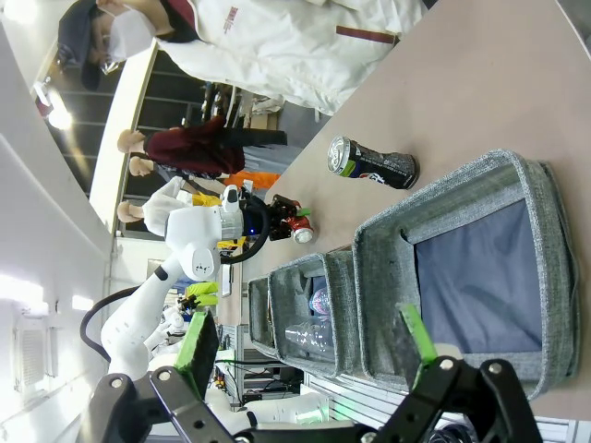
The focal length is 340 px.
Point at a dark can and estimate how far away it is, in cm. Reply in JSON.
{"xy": [374, 165], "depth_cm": 46.3}
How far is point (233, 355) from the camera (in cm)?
227.1
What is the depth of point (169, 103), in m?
5.495
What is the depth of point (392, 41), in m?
0.673
